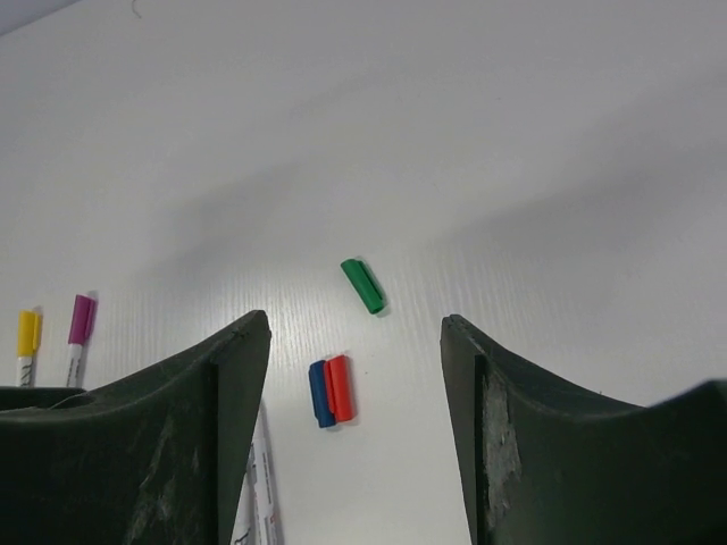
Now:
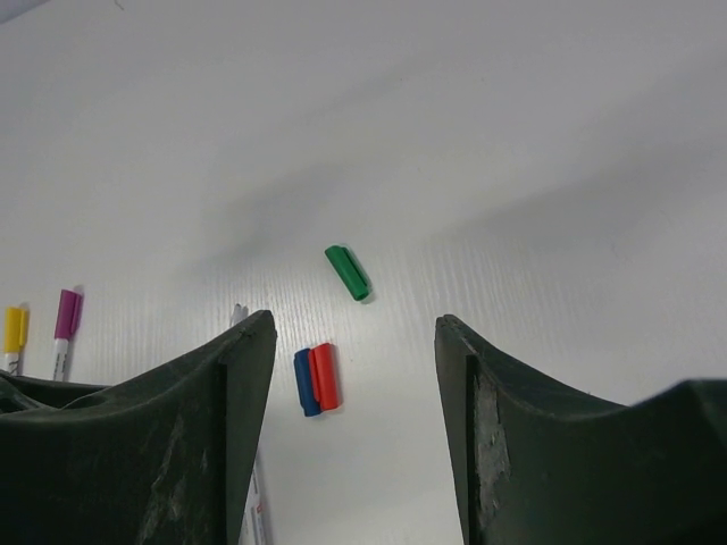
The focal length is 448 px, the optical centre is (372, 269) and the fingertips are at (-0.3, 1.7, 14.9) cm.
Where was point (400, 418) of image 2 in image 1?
[415, 431]
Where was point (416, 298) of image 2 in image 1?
[431, 312]
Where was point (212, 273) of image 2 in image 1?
[226, 282]
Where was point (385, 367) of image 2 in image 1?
[400, 380]
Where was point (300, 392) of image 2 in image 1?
[315, 403]
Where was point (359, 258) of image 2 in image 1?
[375, 271]
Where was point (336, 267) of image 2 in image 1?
[352, 280]
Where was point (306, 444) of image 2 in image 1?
[321, 456]
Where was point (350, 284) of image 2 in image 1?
[366, 297]
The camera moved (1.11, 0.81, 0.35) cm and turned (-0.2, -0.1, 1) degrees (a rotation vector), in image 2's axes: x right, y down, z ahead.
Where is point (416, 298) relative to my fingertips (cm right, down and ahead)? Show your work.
In image 1: (431, 312)
Lens distortion: small
Without the rotation = (431, 312) rotated by (0.2, 0.1, -1) degrees = (433, 309)
Parallax in x = 433 − 416 = 17 px
Pixels from centre = 433 − 372 = 61 px
Depth = (focal length × move right − pixels from centre × move ahead) / parallax = (448 × 1.11 − 61 × 0.35) / 17 = (497.28 − 21.35) / 17 = 475.93 / 17 = 28.0 cm
Right of the camera = (x − centre x) × depth / focal length = (416 − 372) × 28.0 / 448 = 2.8 cm
Down from the camera = (y − centre y) × depth / focal length = (298 − 269) × 28.0 / 448 = 1.8 cm
From the fingertips = (right, down, depth) − fingertips = (2.8, 1.8, 28.0) − (-0.3, 1.7, 14.9) = (3.1, 0.1, 13.1) cm
Between the fingers? no
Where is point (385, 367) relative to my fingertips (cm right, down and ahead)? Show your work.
In image 1: (400, 380)
Lens distortion: small
Without the rotation = (400, 380) rotated by (0.2, 0.1, -1) degrees = (403, 378)
Parallax in x = 403 − 385 = 18 px
Pixels from centre = 403 − 372 = 31 px
Depth = (focal length × move right − pixels from centre × move ahead) / parallax = (448 × 1.11 − 31 × 0.35) / 18 = (497.28 − 10.85) / 18 = 486.43 / 18 = 27.0 cm
Right of the camera = (x − centre x) × depth / focal length = (385 − 372) × 27.0 / 448 = 0.8 cm
Down from the camera = (y − centre y) × depth / focal length = (367 − 269) × 27.0 / 448 = 5.9 cm
From the fingertips = (right, down, depth) − fingertips = (0.8, 5.9, 27.0) − (-0.3, 1.7, 14.9) = (1.1, 4.2, 12.1) cm
Between the fingers? no
